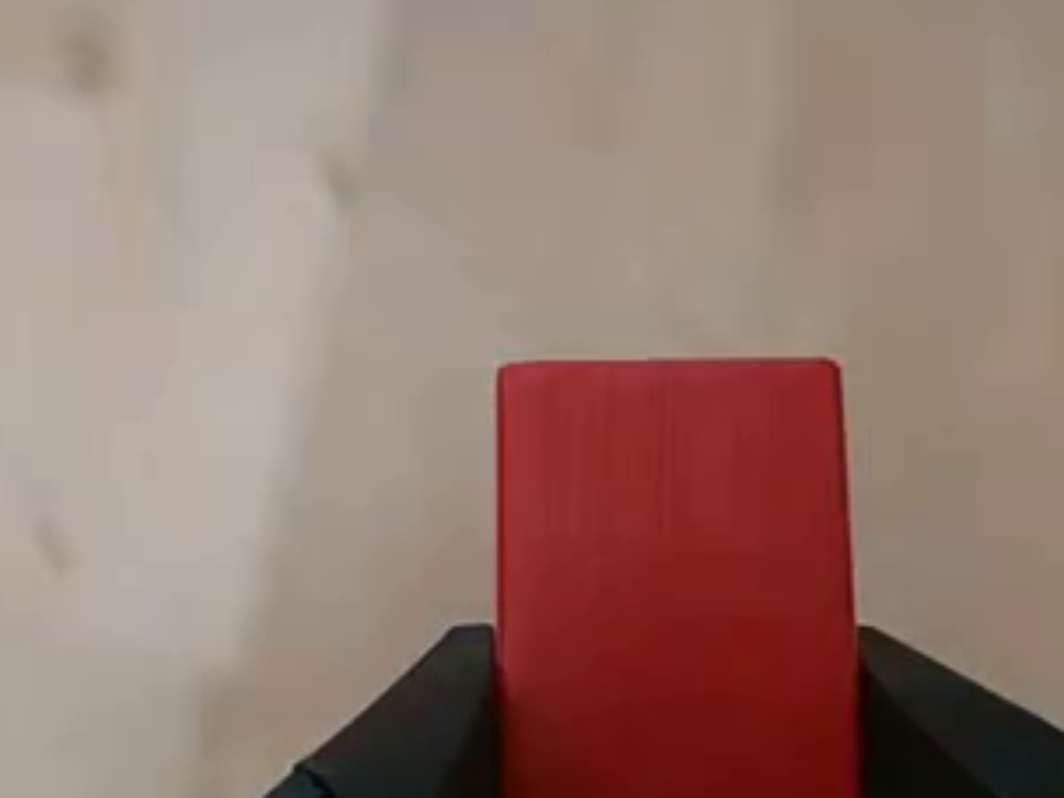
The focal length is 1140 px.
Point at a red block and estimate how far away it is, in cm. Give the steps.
Pixel: (670, 460)
Edge pixels: (498, 594), (848, 587)
Size in the image = √((848 − 498)² + (594 − 587)²) = 350 px
Real size ≈ 2.8 cm
Distance from the camera = focal length × real size / size in the image = 1140 × 2.8 / 350 = 9.1 cm
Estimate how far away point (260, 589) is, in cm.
20.6
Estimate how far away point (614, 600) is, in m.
0.090
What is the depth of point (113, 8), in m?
0.208
